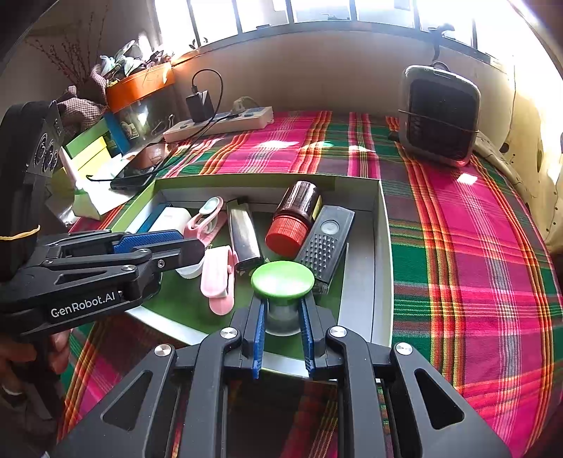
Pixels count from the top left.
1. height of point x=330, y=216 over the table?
Point x=330, y=216 is 2.5 cm above the table.
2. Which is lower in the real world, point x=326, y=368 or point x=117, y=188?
Of point x=326, y=368 and point x=117, y=188, point x=117, y=188 is lower.
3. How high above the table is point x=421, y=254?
Point x=421, y=254 is 0.0 cm above the table.
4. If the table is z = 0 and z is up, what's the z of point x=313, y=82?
Relative to the table, the height of point x=313, y=82 is 6.1 cm.
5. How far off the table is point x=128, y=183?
Relative to the table, the height of point x=128, y=183 is 1.9 cm.
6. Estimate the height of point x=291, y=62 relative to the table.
Relative to the table, the height of point x=291, y=62 is 11.3 cm.
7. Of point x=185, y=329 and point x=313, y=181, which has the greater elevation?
The one that's higher is point x=313, y=181.
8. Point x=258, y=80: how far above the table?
Point x=258, y=80 is 7.6 cm above the table.
